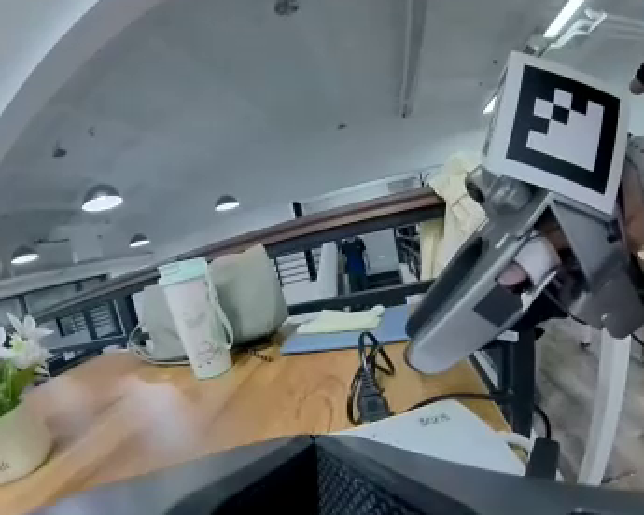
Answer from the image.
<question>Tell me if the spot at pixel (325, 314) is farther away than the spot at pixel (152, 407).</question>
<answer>Yes.</answer>
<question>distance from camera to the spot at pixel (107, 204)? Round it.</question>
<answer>121 inches.</answer>
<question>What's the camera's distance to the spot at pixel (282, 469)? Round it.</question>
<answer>3 inches.</answer>
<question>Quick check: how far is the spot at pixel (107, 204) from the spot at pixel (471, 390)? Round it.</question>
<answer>162 inches.</answer>
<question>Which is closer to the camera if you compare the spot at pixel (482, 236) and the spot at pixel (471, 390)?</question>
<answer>The spot at pixel (482, 236).</answer>
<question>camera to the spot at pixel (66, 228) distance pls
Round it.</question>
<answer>172 inches.</answer>
